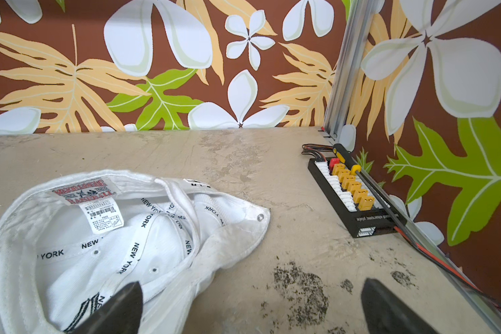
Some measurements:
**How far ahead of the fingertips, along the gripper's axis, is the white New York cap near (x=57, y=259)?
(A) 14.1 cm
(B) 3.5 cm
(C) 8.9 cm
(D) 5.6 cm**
C

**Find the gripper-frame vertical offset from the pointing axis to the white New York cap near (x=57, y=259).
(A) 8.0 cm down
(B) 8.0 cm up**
A

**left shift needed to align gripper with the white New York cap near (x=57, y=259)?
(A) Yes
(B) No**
A

